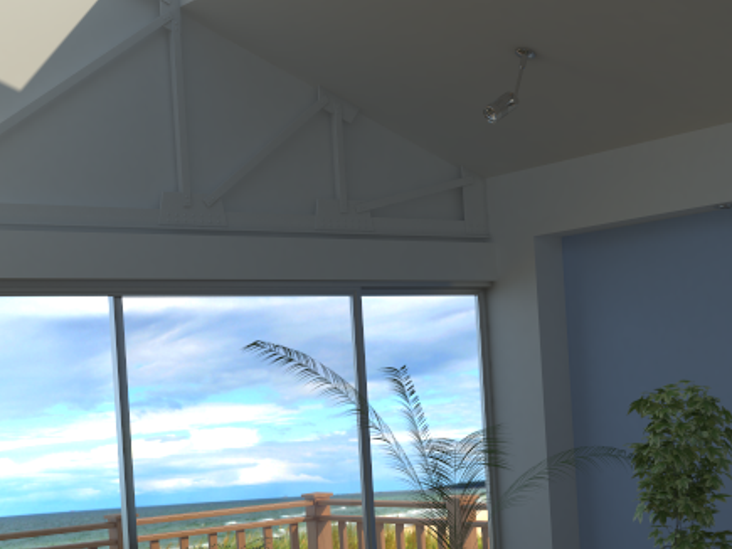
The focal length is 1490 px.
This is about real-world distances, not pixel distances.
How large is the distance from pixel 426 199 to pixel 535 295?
762 millimetres

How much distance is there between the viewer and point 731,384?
6.93 meters

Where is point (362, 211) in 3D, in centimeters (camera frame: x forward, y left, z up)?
(752, 1, 31)

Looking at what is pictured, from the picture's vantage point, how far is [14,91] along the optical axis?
6.56m

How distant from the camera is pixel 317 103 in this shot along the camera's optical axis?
7.43 metres

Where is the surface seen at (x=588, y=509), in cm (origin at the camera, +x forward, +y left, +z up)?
(768, -116, -122)

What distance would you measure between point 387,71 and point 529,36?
2.96 ft

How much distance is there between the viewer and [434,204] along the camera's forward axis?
25.9ft

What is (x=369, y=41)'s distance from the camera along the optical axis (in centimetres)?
687

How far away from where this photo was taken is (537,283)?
7722mm

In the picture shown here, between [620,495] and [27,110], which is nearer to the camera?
[27,110]

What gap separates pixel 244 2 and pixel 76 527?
243cm

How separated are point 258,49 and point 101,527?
7.78 feet

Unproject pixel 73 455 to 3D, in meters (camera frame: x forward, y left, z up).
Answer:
(6.49, 1.26, -0.78)

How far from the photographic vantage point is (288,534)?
7.10 metres

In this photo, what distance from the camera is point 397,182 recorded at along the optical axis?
25.4 feet

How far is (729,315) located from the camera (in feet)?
22.8

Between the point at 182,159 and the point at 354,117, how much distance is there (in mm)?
1024

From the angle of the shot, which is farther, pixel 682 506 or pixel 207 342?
pixel 207 342

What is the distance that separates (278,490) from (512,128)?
2094 millimetres

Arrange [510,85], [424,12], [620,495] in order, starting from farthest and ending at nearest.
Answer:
[620,495]
[510,85]
[424,12]

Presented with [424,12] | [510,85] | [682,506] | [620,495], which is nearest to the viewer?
[682,506]

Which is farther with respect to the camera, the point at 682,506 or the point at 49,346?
the point at 49,346
